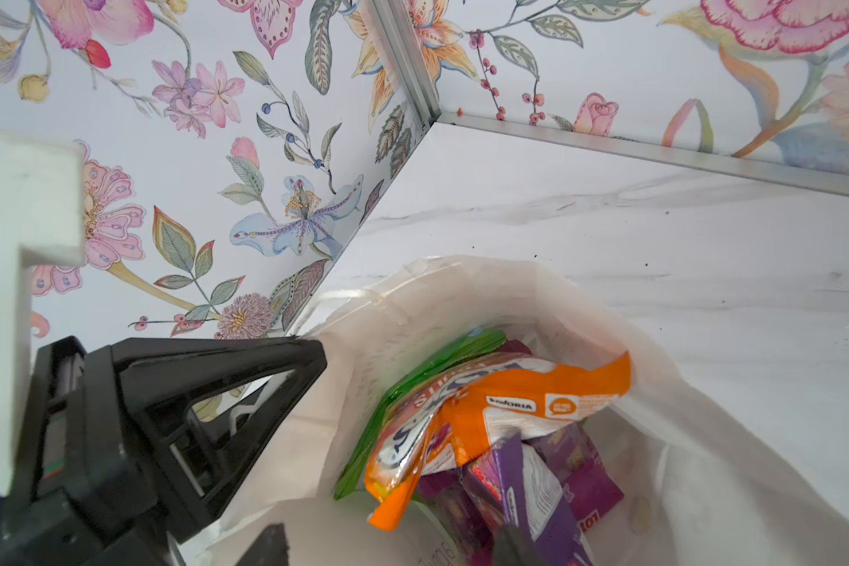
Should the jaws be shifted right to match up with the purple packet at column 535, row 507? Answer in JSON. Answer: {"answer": true}
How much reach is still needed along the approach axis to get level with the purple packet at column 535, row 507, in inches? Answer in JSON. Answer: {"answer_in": 3.1}
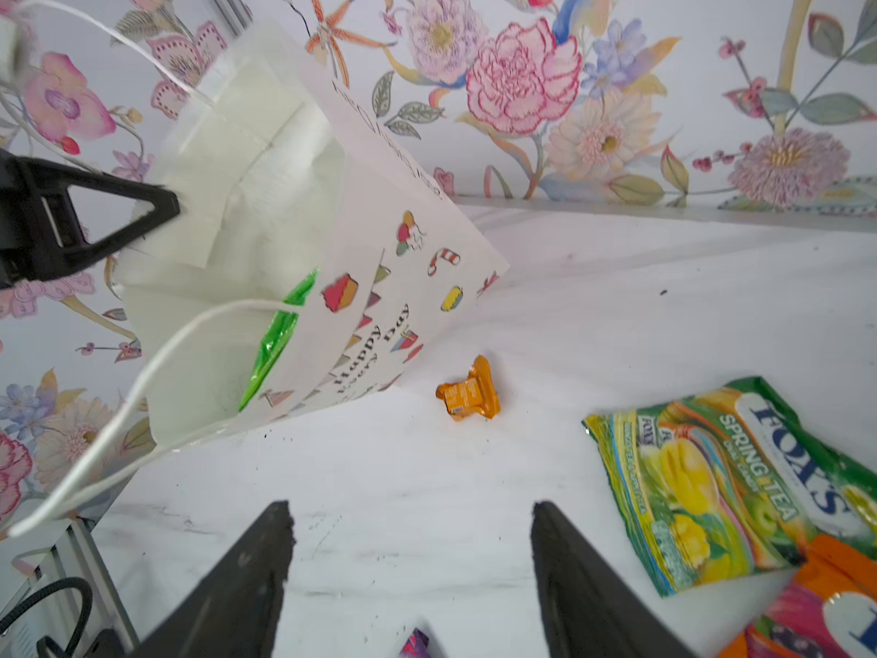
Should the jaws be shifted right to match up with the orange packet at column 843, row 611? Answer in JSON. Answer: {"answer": true}
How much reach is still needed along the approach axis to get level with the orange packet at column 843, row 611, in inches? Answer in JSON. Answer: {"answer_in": 2.5}
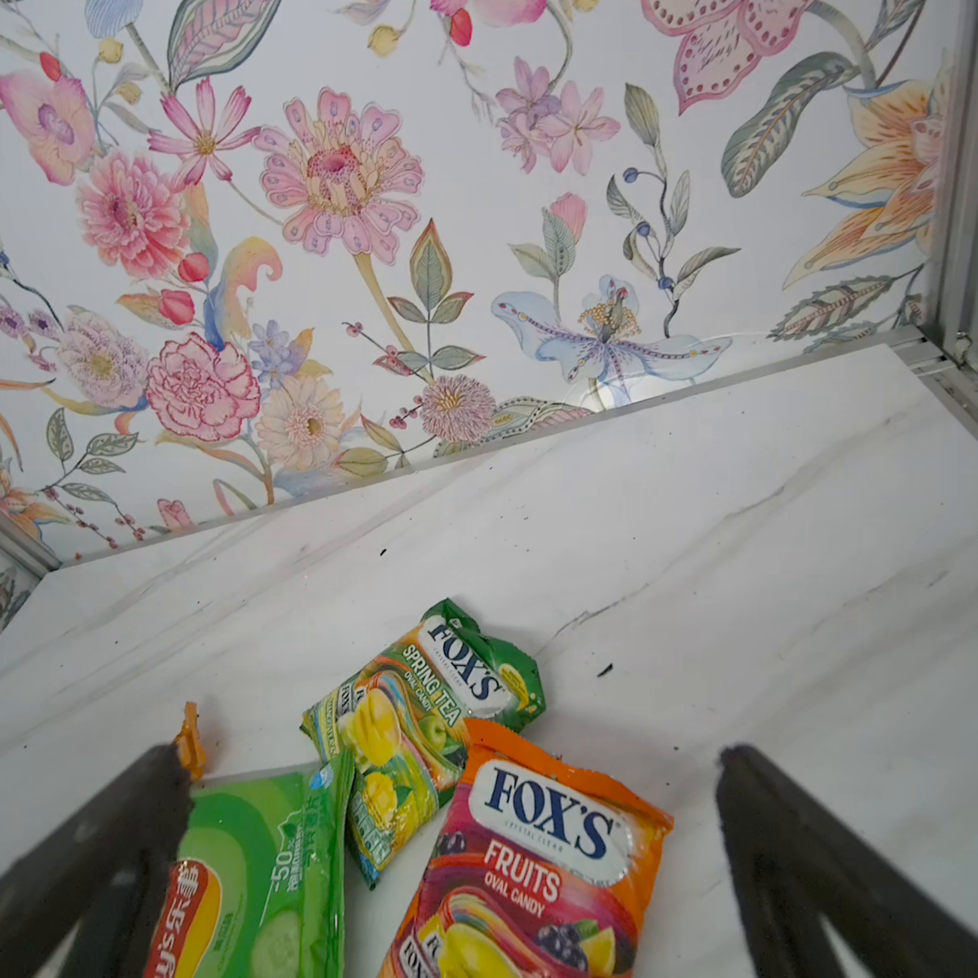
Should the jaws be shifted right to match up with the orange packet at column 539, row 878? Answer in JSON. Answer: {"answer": true}
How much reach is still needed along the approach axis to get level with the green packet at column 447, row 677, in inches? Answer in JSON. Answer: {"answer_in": 8.9}
